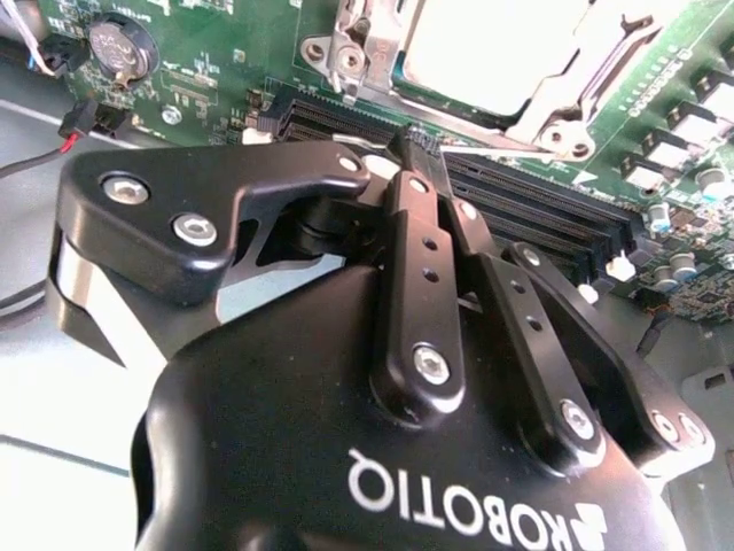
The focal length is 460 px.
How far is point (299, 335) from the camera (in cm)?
6.5
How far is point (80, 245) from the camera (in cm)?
6.7
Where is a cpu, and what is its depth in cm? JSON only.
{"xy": [482, 47], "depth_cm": 12.5}
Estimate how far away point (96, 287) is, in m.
0.070
